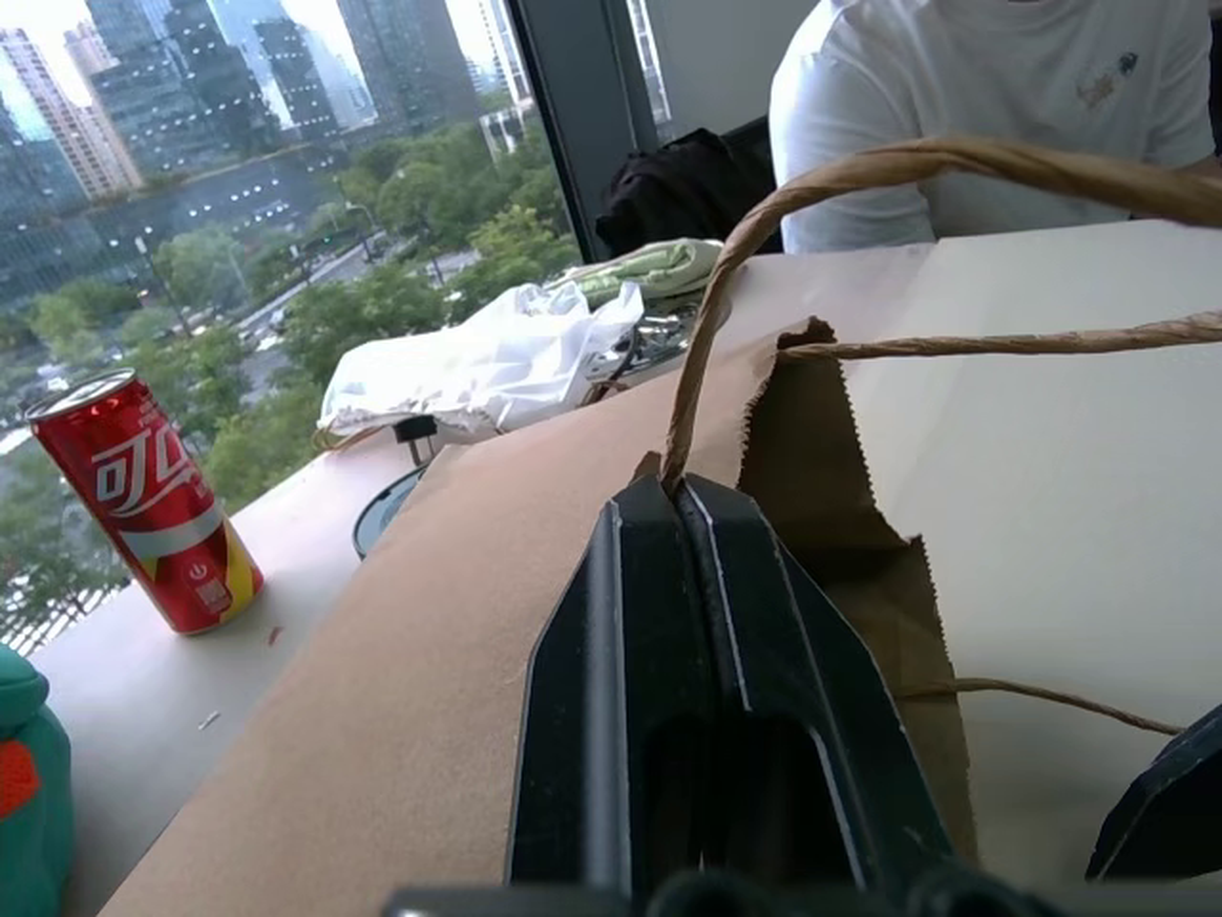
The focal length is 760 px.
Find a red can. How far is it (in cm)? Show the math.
Pixel: (111, 440)
Edge pixels: (74, 388), (235, 616)
Apparent span = sqrt((235 - 74)^2 + (616 - 388)^2) = 279 px
True span ≈ 15.4 cm
Depth = focal length * true span / apparent span = 760 * 15.4 / 279 = 41.9 cm
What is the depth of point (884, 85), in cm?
73.3
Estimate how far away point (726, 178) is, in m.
0.920
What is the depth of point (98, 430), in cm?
39.2
